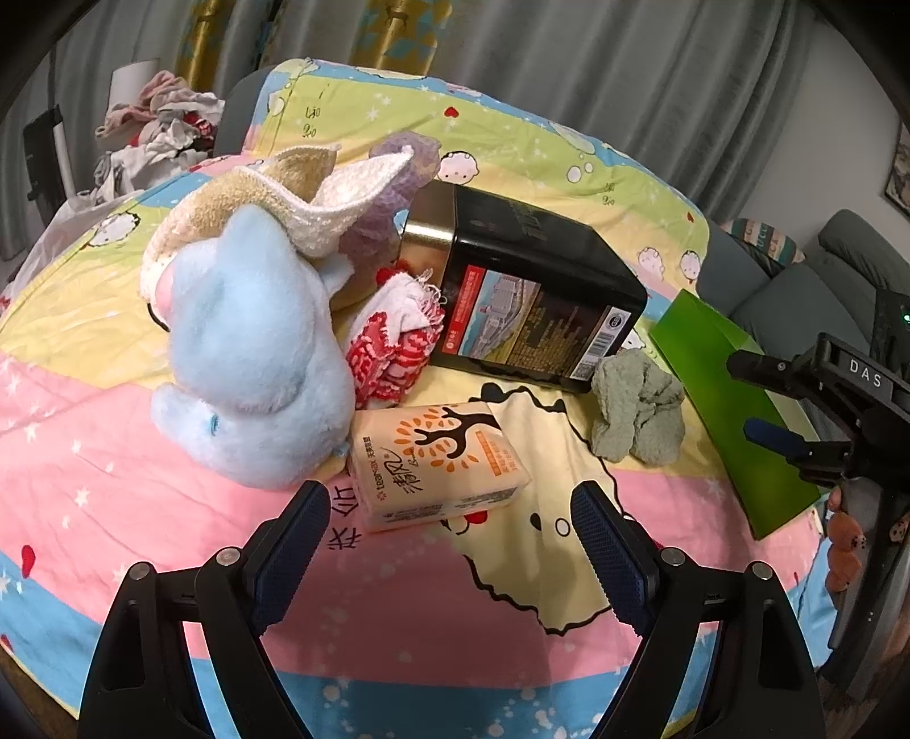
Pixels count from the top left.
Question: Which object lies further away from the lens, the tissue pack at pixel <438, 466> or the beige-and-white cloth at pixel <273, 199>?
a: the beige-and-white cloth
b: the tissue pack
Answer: b

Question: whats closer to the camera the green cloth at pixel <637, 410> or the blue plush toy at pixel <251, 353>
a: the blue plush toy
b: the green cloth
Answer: a

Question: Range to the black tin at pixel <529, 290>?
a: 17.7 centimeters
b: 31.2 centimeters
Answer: a

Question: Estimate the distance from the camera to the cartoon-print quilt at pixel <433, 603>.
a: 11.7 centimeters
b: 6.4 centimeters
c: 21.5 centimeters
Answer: a

